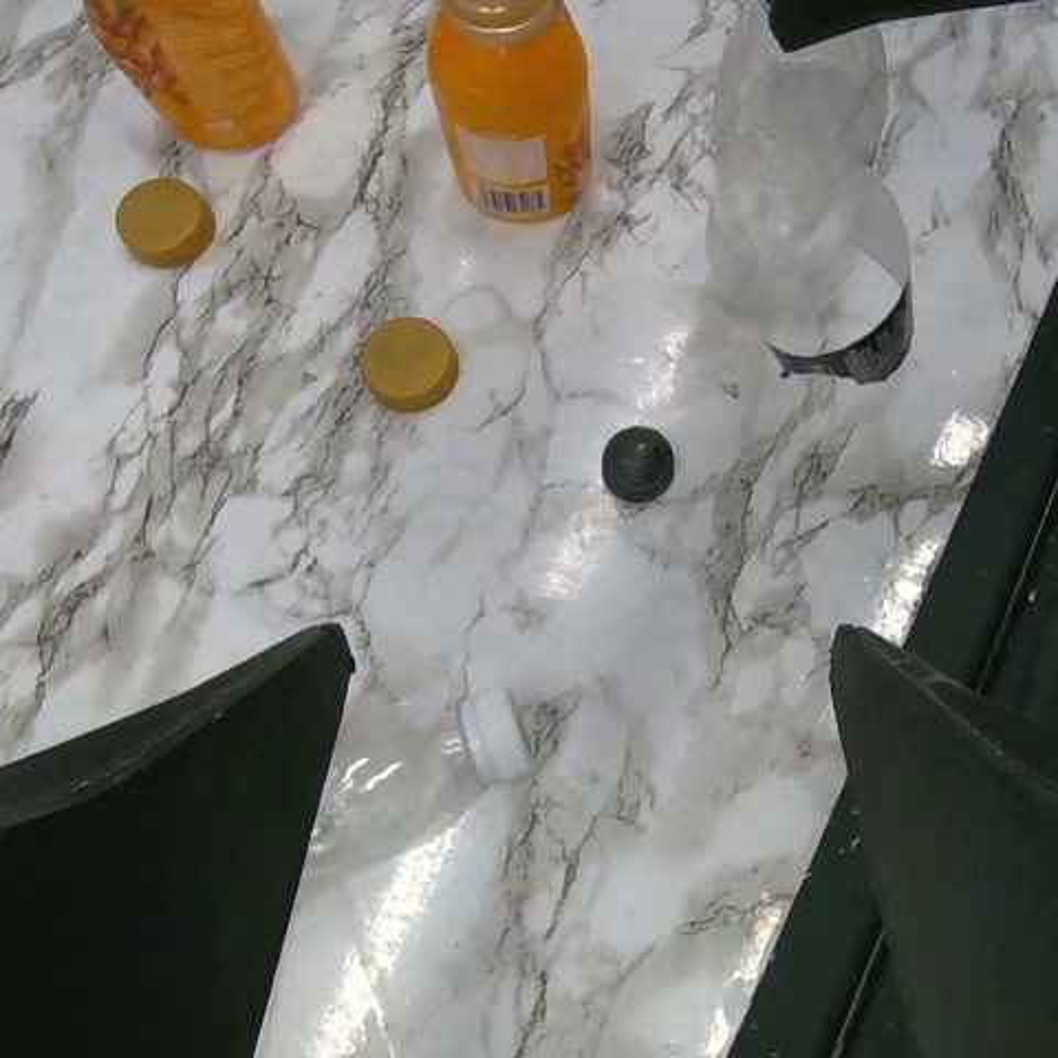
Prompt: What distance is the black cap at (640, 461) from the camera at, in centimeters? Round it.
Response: 35 centimeters from the camera.

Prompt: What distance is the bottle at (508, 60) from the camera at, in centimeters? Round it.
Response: 31 centimeters from the camera.

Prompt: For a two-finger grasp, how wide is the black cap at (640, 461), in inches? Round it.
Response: 1 inch wide.

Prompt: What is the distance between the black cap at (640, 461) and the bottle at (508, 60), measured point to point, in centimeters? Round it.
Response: Around 16 centimeters, point to point.

